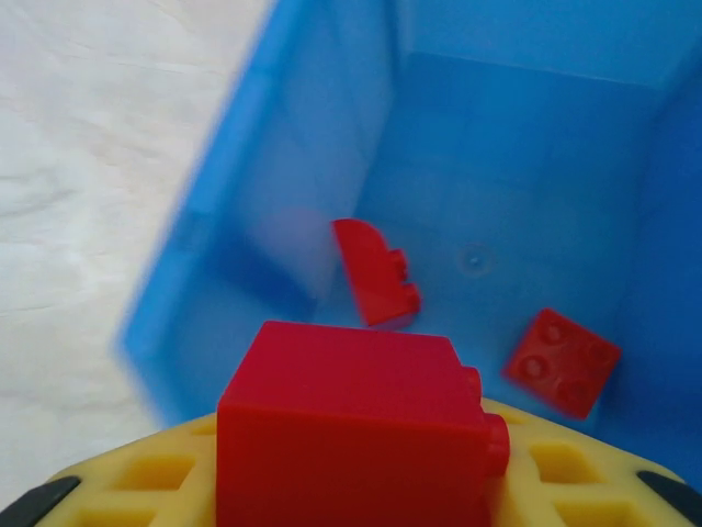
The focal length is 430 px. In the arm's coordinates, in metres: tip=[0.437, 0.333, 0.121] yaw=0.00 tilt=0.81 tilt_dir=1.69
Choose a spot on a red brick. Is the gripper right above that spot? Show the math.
Red brick: pixel (351, 423)
Spot straight below the gripper: (352, 427)
Error right in the image ≈ 0.005 m
Error up in the image ≈ 0.001 m
Image right, in the arm's axes = (cos(yaw), sin(yaw)) = (cos(0.00), sin(0.00)) = (1.000, 0.000)
Image up, in the arm's axes = (-sin(yaw), cos(yaw)) = (0.000, 1.000)
Move = error right × image right + error up × image up = 0.005 × (1.000, 0.000) + 0.001 × (0.000, 1.000) = (0.005, 0.001) m
New position = tip + move = (0.437, 0.333) + (0.005, 0.001) = (0.442, 0.334) m
Distance to move = √(0.005² + 0.001²) = 0.005 m
Lined up (within 0.02 m)? 0.005 < 0.02, so yes
